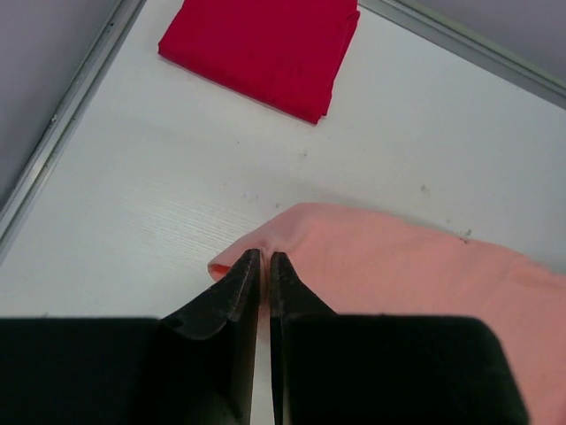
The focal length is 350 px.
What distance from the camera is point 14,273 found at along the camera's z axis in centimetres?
39.0

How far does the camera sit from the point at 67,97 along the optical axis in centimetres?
45.8

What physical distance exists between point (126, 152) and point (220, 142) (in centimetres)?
12.2

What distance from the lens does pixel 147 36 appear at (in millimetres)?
475

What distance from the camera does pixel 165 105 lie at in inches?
18.22

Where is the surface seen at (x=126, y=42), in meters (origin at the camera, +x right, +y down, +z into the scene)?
(-0.210, -0.241, 0.468)

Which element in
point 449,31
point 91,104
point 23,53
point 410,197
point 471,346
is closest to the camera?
point 471,346

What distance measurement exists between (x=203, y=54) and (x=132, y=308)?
0.339 metres

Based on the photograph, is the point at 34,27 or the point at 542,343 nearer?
the point at 34,27

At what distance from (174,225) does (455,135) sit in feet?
1.485

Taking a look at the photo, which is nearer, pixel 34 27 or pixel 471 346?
pixel 471 346

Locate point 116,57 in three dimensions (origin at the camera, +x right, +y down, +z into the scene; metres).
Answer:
(-0.220, -0.217, 0.462)

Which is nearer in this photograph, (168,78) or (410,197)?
(168,78)

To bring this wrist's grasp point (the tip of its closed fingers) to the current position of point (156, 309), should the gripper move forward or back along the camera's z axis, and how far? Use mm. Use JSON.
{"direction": "forward", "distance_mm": 264}

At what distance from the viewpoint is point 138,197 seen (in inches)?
17.08

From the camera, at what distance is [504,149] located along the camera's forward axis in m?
0.568

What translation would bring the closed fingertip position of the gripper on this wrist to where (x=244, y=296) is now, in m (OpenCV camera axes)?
(-0.004, 0.004, -0.055)

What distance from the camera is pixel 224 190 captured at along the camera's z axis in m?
0.458

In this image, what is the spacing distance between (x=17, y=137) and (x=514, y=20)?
2.463 ft

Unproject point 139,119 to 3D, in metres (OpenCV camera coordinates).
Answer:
(-0.185, -0.129, 0.452)

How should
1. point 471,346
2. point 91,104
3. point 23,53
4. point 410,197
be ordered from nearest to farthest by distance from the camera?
point 471,346 < point 23,53 < point 91,104 < point 410,197

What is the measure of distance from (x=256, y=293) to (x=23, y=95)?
1.508 ft

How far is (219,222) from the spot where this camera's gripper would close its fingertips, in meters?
0.308

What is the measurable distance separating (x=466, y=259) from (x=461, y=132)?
0.718ft

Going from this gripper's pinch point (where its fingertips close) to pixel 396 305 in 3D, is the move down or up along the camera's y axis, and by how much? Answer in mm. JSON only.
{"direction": "down", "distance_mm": 92}

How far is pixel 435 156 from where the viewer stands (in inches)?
21.11

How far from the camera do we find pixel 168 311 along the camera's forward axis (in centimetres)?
41.5
